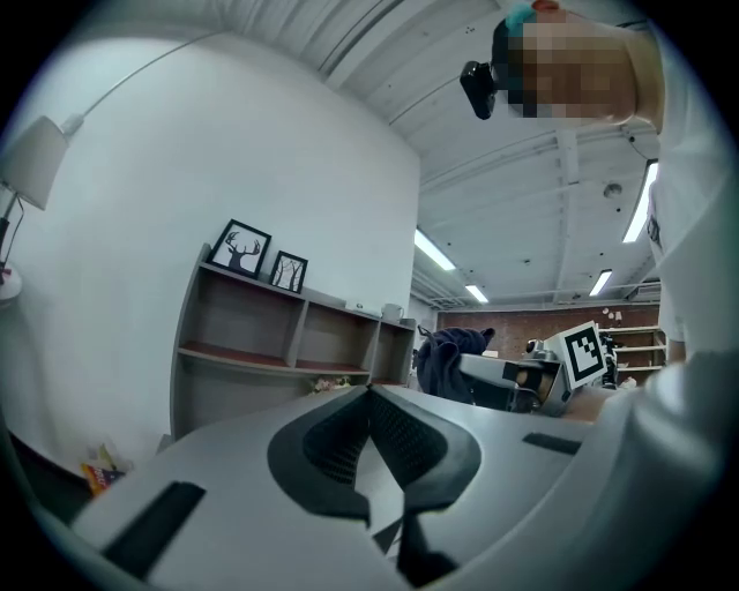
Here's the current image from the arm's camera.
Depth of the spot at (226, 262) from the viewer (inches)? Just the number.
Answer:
16.2
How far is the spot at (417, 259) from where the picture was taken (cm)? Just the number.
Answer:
328.4
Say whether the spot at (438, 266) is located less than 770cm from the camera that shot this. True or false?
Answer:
True
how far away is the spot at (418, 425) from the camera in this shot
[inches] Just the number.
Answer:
2.6
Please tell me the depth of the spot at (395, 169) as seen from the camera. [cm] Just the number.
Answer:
108.6
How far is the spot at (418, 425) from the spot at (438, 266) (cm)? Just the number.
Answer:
366.1
